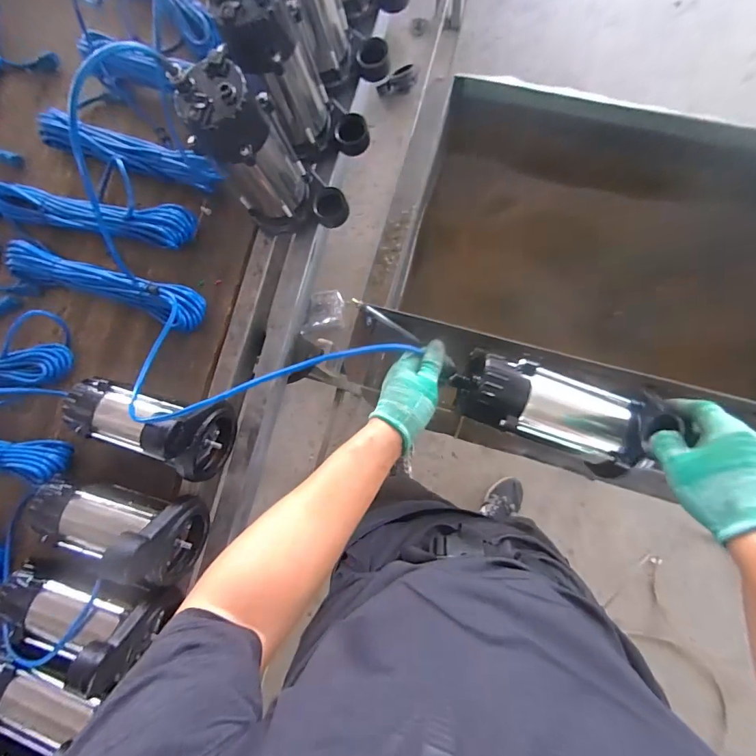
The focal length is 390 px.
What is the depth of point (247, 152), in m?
0.495
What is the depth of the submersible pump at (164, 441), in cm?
57.3
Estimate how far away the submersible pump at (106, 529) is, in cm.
55.9
